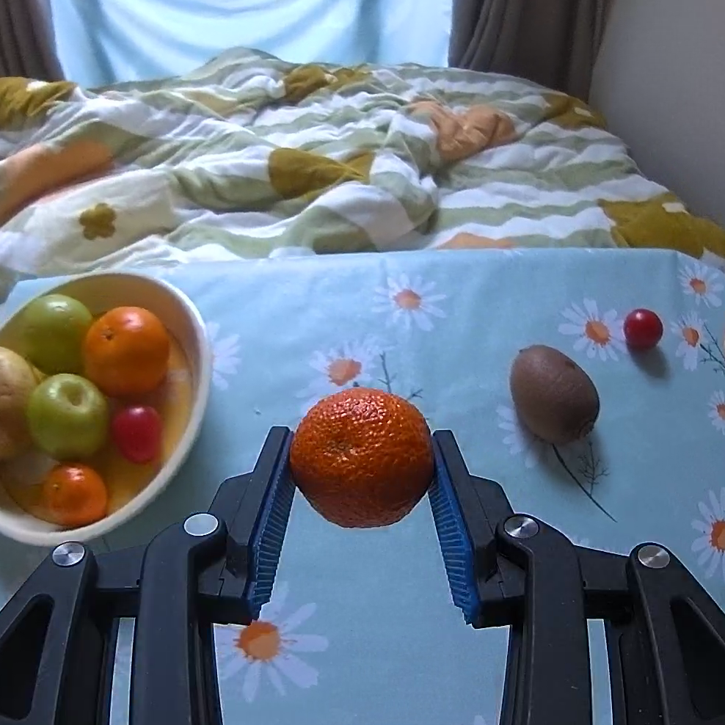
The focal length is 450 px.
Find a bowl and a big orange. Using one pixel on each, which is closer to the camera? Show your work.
Bowl: pixel (102, 292), depth ≈ 29.3 cm
Big orange: pixel (363, 461), depth ≈ 9.8 cm
Depths: 9.8 < 29.3
Closer: big orange
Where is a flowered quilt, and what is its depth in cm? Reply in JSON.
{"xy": [249, 156], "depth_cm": 70.2}
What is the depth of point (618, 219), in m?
0.610
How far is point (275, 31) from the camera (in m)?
1.207
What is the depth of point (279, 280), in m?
0.339
